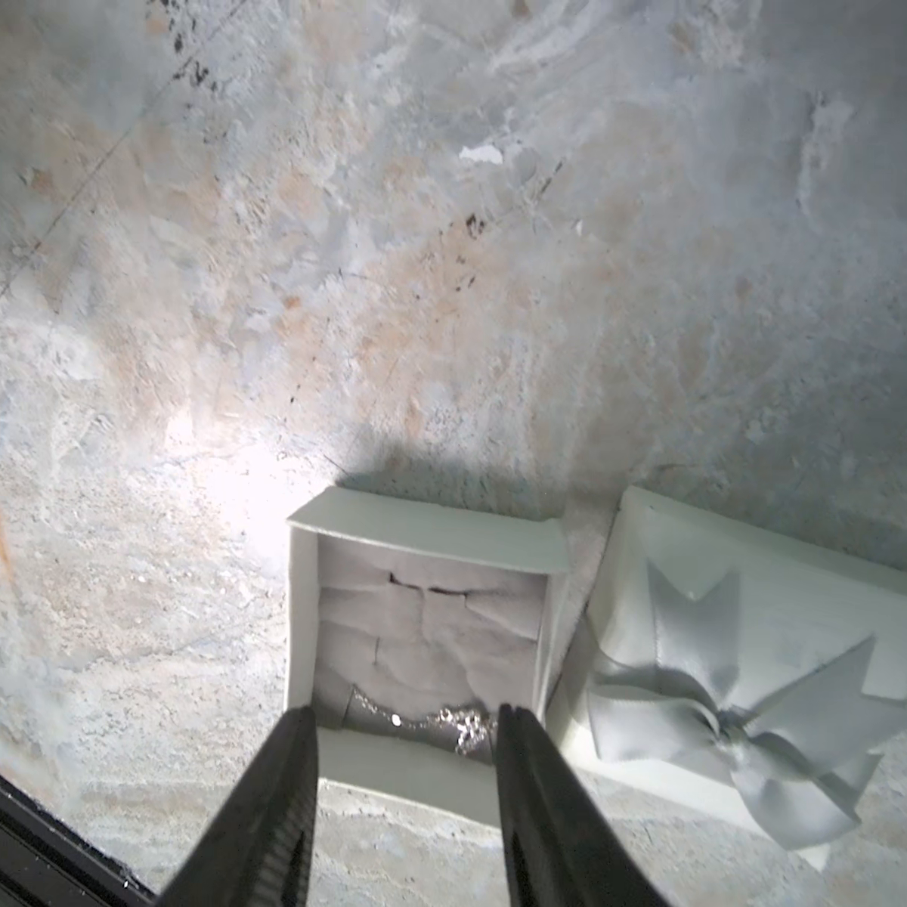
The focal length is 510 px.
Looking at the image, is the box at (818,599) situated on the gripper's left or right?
Right
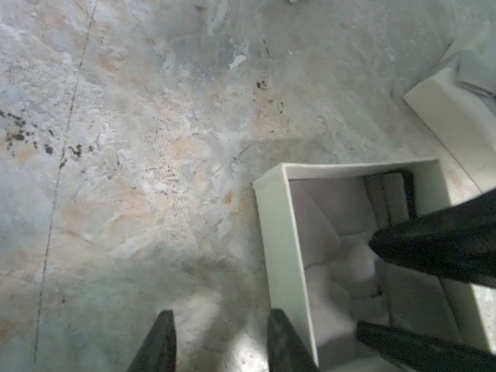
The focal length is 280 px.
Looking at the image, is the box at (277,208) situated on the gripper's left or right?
Right
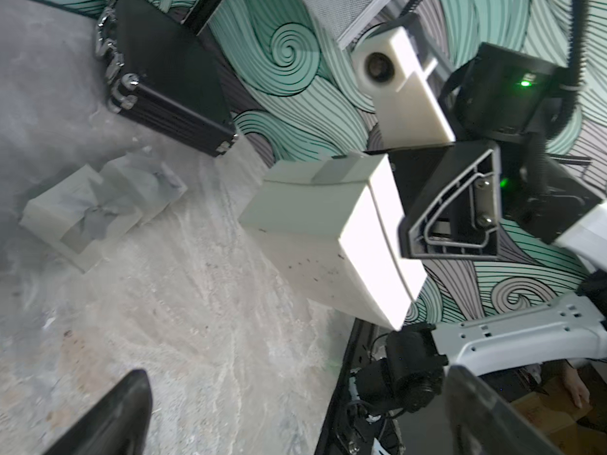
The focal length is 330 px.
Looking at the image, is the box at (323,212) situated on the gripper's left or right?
Right
